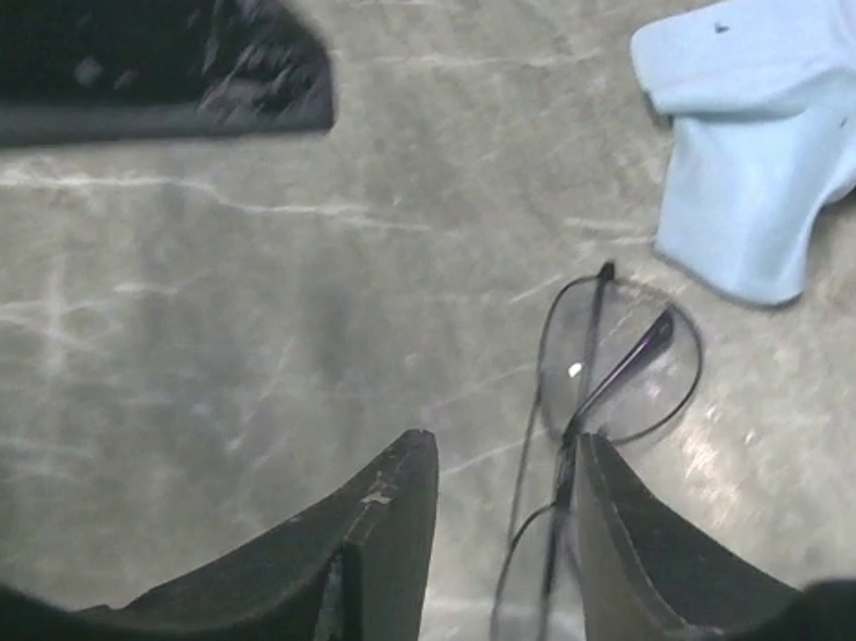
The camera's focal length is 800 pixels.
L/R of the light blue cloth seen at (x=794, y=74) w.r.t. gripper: right
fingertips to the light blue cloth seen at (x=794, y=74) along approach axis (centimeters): 15.9
